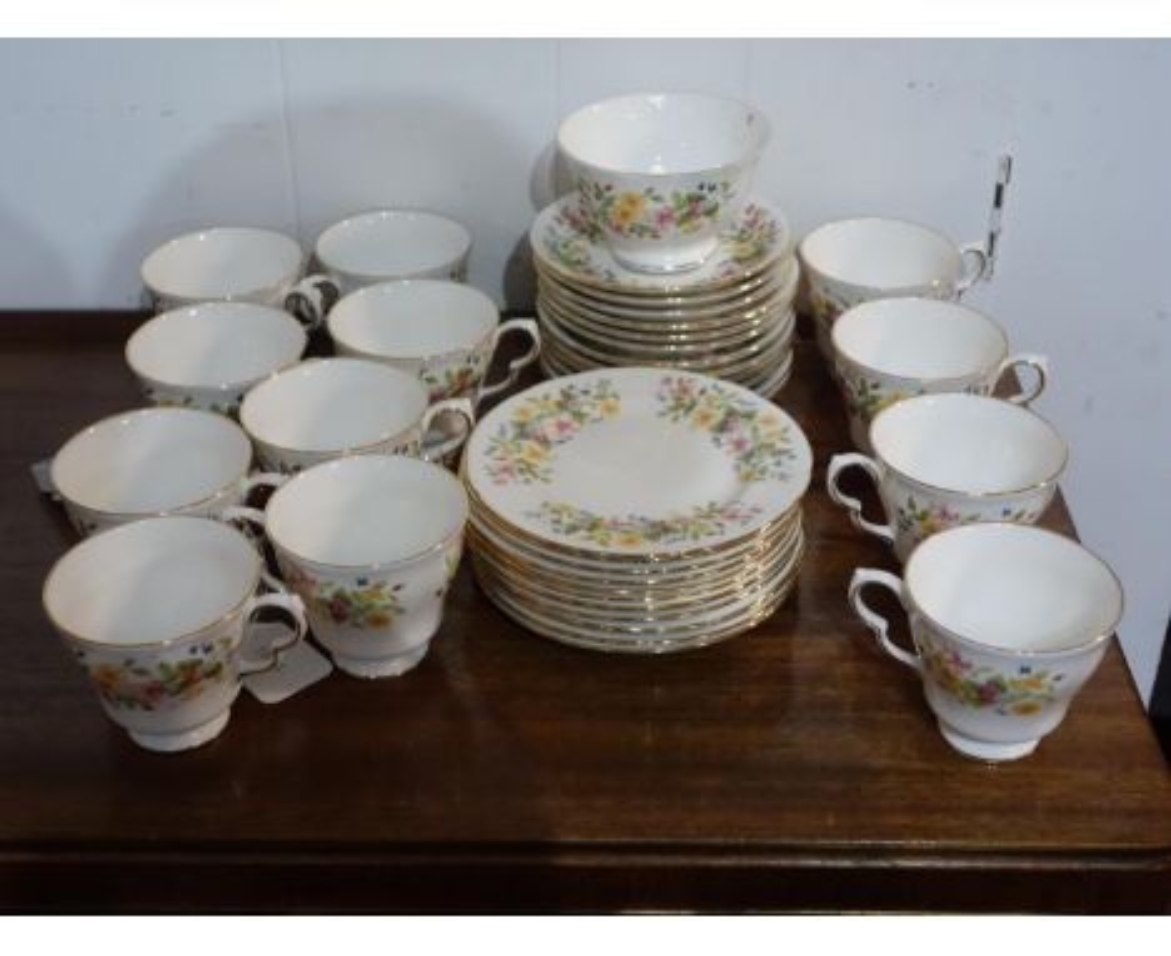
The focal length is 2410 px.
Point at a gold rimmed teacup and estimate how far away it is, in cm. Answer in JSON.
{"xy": [954, 466], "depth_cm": 107.6}
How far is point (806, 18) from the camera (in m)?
1.145
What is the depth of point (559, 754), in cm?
95.9
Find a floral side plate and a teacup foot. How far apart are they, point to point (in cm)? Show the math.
Floral side plate: pixel (639, 461), depth ≈ 106.8 cm
Teacup foot: pixel (181, 737), depth ≈ 96.1 cm
Difference in the image plane ≈ 21.5 cm
Depth difference = 106.8 - 96.1 = 10.7 cm
Straight-line distance = √(difference in the image plane² + depth difference²) = √(21.5² + 10.7²) = 24.0 cm
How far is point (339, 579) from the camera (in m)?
0.958
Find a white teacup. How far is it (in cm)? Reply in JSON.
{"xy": [999, 631], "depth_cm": 99.9}
